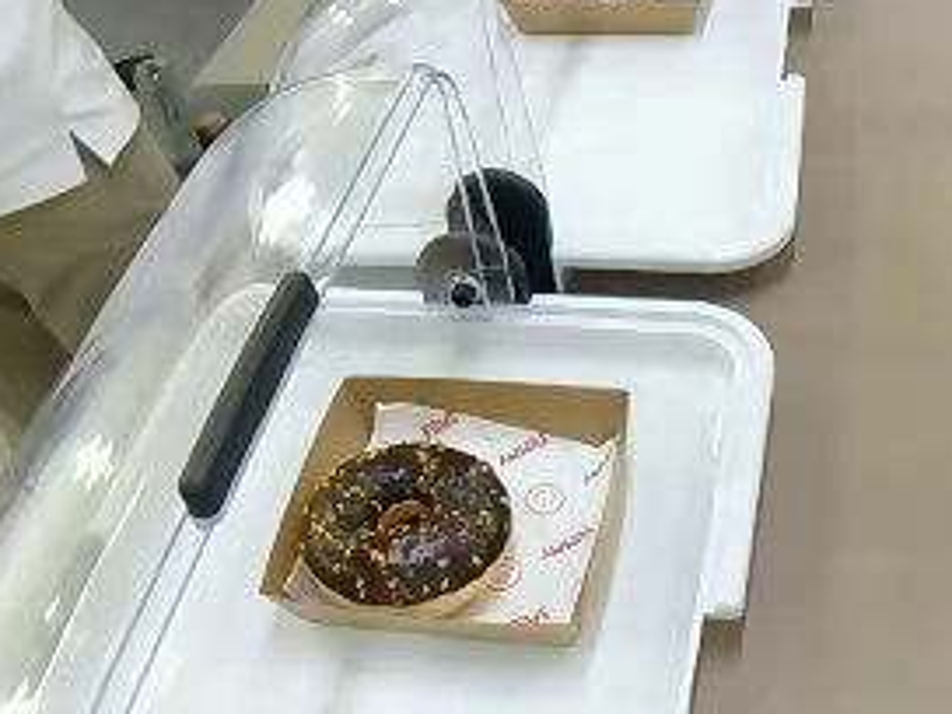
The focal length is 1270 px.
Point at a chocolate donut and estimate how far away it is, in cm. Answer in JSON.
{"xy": [407, 533], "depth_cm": 54.5}
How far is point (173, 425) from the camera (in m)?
0.42
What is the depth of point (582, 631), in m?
0.52
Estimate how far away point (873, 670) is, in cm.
50.7
